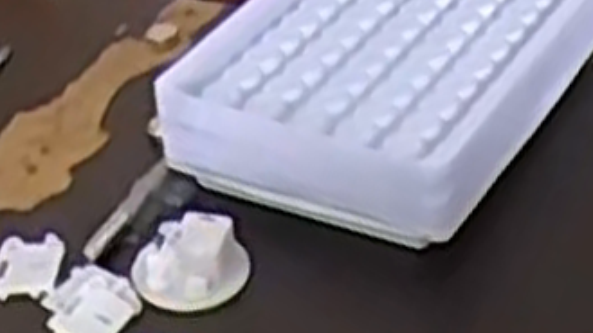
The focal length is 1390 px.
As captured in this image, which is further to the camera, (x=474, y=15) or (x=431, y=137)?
(x=474, y=15)

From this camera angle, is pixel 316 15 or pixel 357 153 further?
pixel 316 15

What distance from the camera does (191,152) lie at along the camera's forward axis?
0.424 meters

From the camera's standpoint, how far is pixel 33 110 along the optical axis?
0.485m

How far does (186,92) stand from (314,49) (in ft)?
0.158

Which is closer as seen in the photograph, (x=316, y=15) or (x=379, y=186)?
(x=379, y=186)

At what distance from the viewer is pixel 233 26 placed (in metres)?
0.452

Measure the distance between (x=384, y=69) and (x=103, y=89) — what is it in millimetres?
112

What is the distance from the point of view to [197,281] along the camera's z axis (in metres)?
0.394

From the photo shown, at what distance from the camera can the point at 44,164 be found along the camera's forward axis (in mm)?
458

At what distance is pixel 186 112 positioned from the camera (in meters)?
0.416

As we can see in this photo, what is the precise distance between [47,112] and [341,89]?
0.380ft

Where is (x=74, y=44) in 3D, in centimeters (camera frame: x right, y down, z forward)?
(-8.0, -4.4, 51.5)

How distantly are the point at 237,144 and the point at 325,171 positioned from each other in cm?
3.0

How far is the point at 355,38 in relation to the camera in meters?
0.445

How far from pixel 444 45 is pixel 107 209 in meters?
0.116

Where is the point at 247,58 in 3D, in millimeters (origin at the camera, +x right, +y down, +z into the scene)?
(-15, -34, 439)

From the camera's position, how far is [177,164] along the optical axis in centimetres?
43.2

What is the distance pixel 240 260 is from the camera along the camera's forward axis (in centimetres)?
40.1

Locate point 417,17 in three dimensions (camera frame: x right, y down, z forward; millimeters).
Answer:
(39, -48, 452)
